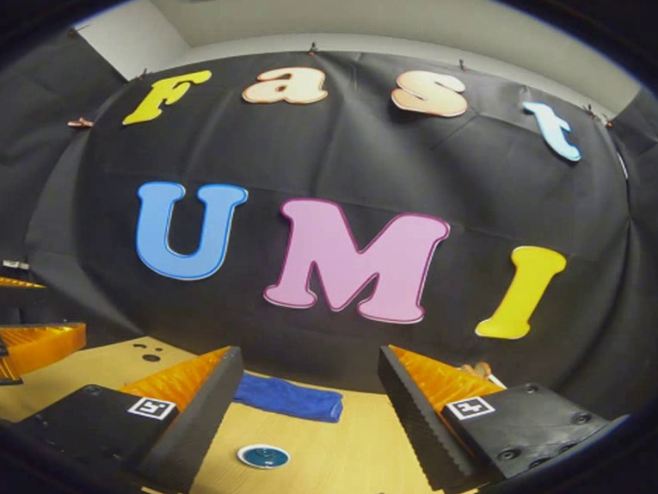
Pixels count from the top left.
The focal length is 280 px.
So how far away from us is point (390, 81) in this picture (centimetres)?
Depth: 76.8 centimetres.
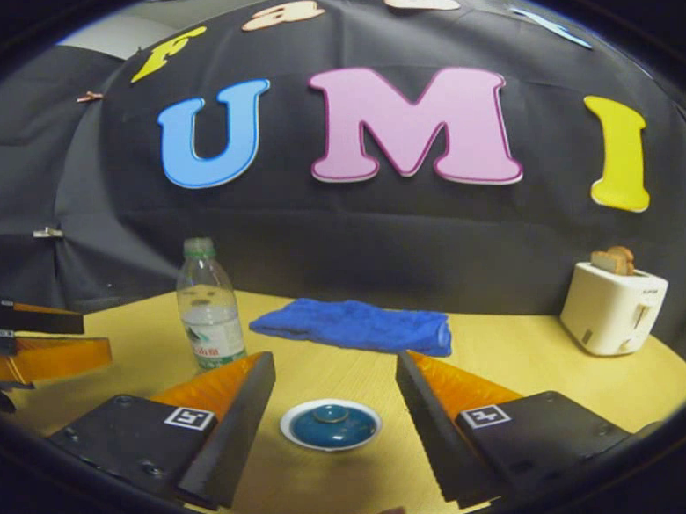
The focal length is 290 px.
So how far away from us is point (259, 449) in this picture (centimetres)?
Depth: 20.3 centimetres.
